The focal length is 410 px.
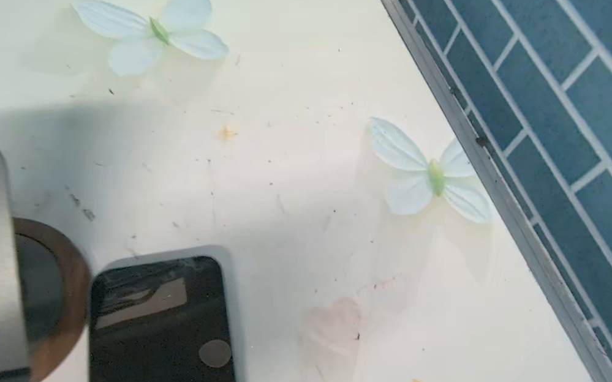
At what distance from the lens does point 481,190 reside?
0.324 meters

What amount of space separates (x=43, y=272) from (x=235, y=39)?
0.728 ft

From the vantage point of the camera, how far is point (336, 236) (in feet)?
0.919

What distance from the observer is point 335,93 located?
34.6 centimetres

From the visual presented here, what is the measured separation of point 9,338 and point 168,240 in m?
0.098

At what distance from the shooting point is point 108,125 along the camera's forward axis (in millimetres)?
290

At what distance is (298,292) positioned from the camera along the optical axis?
0.838ft

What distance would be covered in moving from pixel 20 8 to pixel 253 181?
22.0 cm

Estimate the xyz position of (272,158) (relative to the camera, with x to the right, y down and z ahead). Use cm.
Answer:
(-2.4, -2.0, 30.2)

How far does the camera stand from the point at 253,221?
0.898 feet

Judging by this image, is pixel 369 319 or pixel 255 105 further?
pixel 255 105

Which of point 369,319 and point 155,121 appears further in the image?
point 155,121

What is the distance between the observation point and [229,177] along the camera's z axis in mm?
287

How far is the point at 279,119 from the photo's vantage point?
321mm

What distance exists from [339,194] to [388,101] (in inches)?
4.02

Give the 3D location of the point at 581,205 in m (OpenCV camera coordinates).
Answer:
(0.220, 0.012, 0.325)

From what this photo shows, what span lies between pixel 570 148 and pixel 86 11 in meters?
0.394

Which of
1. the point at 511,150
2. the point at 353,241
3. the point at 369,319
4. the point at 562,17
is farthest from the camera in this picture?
the point at 511,150

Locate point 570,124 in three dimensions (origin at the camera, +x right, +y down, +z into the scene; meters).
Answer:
(0.207, -0.048, 0.322)

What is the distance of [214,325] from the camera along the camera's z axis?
0.227 metres

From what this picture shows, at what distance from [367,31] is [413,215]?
0.594ft

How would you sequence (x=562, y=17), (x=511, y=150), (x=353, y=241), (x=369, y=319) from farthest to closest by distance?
(x=511, y=150)
(x=562, y=17)
(x=353, y=241)
(x=369, y=319)

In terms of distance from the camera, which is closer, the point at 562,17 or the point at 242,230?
the point at 242,230
